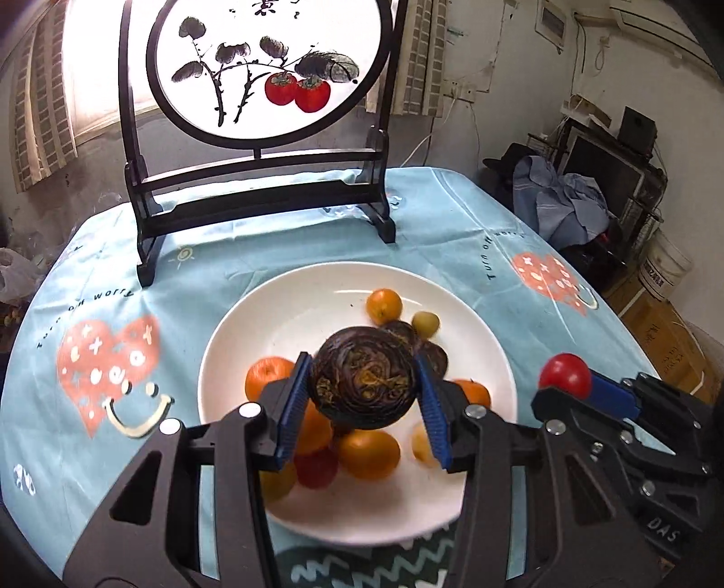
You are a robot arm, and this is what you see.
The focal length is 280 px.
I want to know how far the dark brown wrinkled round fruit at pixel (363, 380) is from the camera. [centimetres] Approx. 9.9 centimetres.
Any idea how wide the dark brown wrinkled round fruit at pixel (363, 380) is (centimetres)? Approx. 4.3 centimetres.
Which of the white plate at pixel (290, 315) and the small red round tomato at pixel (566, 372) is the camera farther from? The white plate.
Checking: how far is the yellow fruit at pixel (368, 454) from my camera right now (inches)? Approx. 6.0 inches.
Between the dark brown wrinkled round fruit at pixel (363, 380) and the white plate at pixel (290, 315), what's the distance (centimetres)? Approx. 17.6 centimetres.
